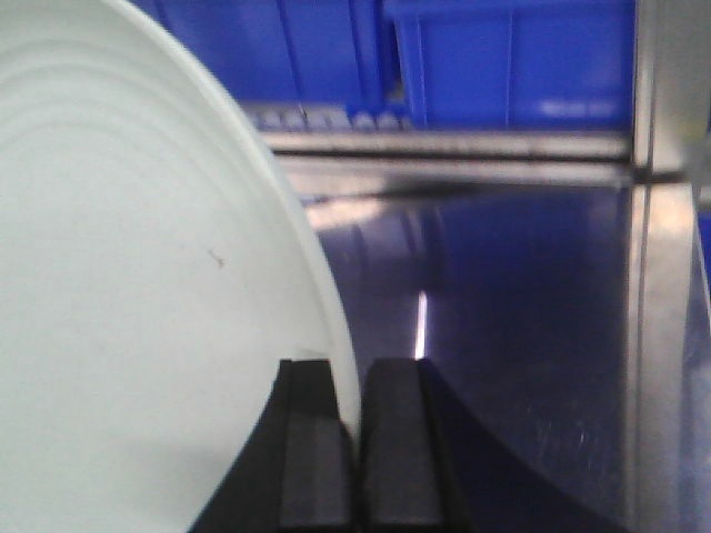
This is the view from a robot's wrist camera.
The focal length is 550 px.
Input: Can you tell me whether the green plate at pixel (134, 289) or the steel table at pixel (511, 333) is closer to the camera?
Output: The green plate
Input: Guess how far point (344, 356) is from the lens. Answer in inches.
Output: 4.1in
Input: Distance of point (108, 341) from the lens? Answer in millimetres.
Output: 163mm
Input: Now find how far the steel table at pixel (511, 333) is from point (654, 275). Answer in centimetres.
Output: 13.2cm
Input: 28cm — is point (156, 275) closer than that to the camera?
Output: Yes
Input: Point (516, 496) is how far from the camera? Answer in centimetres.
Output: 7.0cm
